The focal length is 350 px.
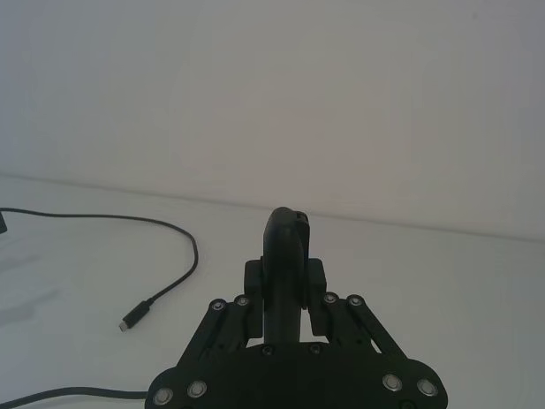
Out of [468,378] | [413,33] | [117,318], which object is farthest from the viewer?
[413,33]

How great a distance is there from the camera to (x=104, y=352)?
0.287m

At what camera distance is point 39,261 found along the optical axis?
0.391m

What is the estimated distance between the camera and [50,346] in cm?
28.8

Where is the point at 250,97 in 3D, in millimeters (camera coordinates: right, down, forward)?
(-33, -158, 515)

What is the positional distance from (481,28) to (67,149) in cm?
66.5

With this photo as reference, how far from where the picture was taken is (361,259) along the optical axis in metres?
0.419

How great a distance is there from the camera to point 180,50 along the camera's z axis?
0.502m

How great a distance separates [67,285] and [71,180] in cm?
36.5

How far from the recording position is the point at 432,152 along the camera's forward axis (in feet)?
1.640

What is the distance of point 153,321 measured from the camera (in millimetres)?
316

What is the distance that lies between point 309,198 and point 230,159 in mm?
144

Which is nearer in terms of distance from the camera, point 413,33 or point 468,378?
point 468,378

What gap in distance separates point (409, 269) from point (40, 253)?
17.09 inches

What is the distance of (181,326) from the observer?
31.3 centimetres

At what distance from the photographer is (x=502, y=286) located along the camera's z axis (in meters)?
0.381

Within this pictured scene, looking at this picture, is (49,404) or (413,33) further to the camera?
(413,33)

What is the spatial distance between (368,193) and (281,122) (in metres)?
0.175

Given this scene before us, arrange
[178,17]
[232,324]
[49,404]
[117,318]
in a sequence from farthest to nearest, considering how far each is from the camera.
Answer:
[178,17], [117,318], [49,404], [232,324]

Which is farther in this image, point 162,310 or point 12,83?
point 12,83

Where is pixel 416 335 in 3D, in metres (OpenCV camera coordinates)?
(0.131, 0.119, 0.313)

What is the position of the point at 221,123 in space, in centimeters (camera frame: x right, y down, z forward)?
(-8.0, -12.7, 54.2)

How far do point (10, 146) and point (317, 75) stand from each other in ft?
1.890
